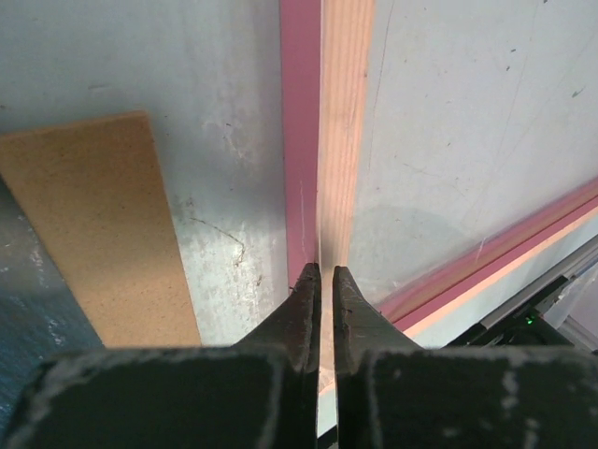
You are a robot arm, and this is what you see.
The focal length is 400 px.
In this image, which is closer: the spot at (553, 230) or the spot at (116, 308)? spot at (116, 308)
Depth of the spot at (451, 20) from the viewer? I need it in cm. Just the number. 14.1
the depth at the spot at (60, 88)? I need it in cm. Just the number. 9.3
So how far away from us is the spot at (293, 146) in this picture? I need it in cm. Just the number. 13.0
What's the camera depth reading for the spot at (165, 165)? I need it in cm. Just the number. 11.7
